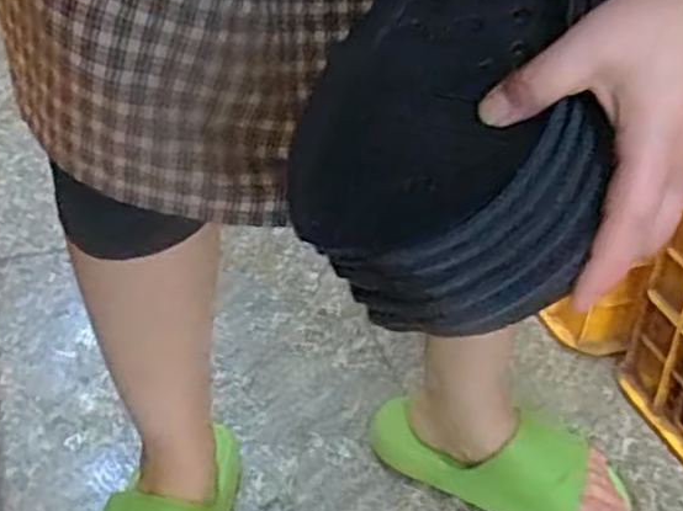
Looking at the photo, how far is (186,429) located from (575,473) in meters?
0.358

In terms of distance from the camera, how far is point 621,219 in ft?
1.089

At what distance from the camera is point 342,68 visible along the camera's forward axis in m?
0.368

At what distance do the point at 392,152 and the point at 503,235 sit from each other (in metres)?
0.059

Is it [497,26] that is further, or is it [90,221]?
[90,221]

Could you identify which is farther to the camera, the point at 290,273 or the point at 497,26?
the point at 290,273

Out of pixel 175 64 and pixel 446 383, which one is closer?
pixel 175 64

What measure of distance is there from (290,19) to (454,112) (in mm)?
200

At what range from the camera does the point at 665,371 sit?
865 mm

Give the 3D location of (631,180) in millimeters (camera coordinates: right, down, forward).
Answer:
(114, -30, 334)

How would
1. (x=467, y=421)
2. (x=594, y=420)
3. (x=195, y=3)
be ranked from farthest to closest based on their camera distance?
1. (x=594, y=420)
2. (x=467, y=421)
3. (x=195, y=3)

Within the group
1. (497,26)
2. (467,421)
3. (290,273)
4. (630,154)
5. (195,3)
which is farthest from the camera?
(290,273)

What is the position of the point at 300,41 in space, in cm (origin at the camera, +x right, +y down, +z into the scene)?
(-2.6, -13.6, 53.1)

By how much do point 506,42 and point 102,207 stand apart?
1.074 feet

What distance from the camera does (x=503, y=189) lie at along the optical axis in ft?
1.050

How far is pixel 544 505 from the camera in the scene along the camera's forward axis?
2.583ft

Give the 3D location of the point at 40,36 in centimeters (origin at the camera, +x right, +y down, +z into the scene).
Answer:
(-17.2, -12.5, 48.1)

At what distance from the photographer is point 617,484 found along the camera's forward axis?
823mm

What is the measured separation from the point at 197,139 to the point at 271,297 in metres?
0.554

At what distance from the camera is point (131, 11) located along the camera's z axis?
447 millimetres

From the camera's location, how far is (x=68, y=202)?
23.28 inches

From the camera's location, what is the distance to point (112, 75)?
0.462 m

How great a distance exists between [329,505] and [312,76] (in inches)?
17.08
